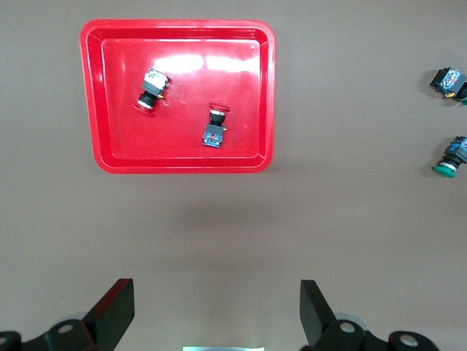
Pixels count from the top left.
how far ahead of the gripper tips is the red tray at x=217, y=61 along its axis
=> 37.1 centimeters
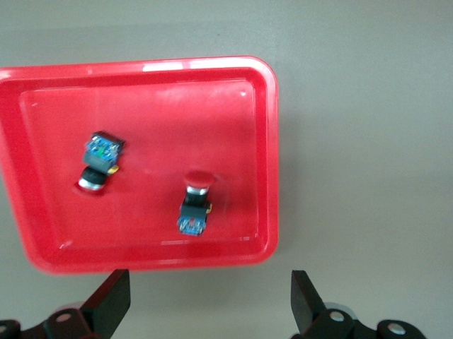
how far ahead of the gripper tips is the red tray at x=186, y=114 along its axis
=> 18.4 centimeters
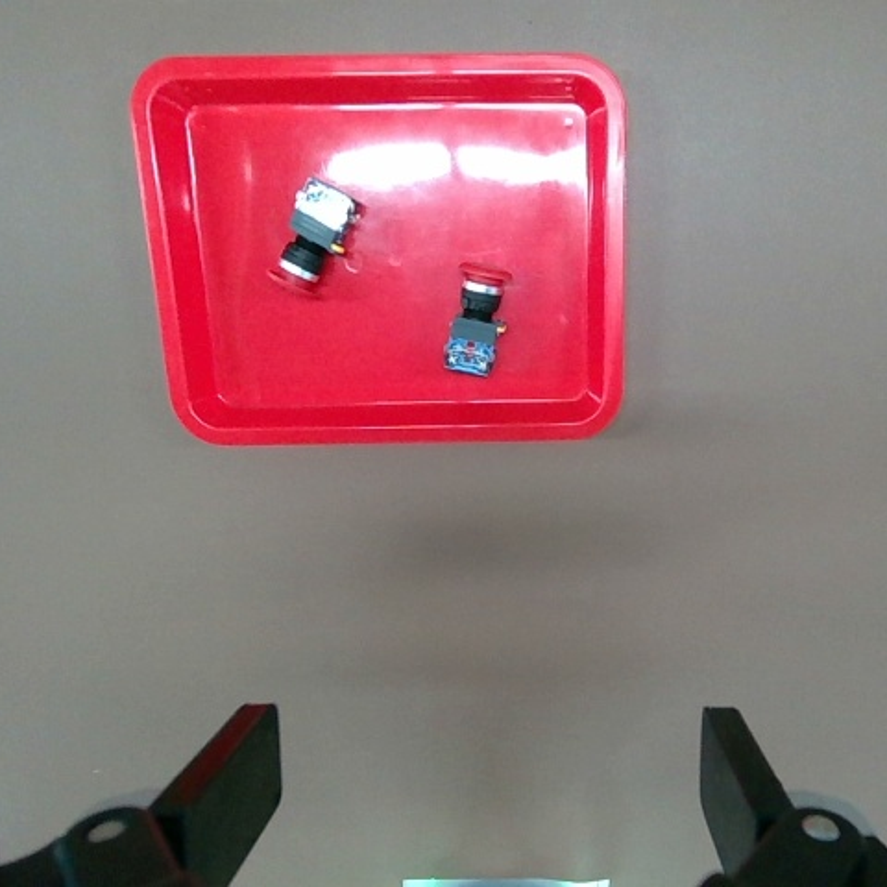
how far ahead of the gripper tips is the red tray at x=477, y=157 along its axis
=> 37.2 centimeters
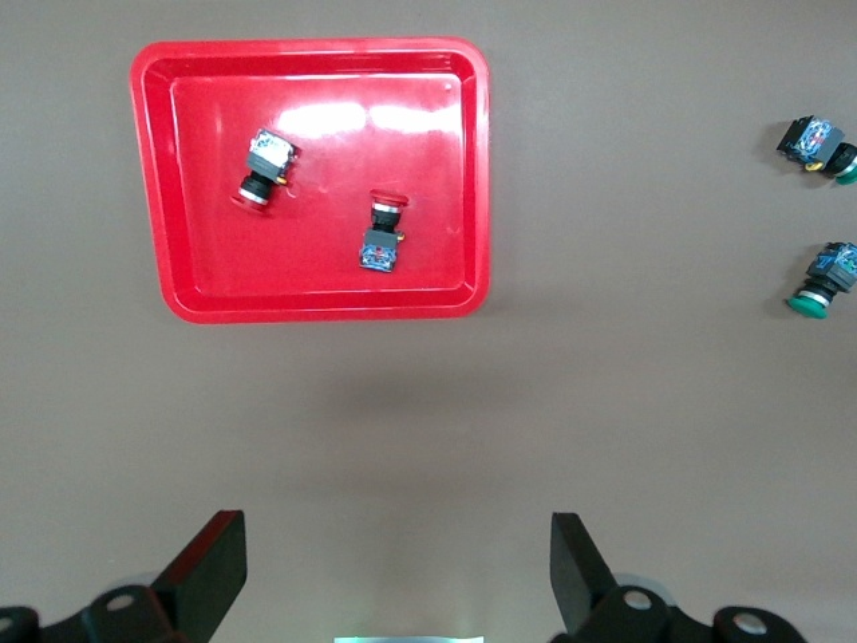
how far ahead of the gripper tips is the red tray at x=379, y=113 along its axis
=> 37.0 centimeters
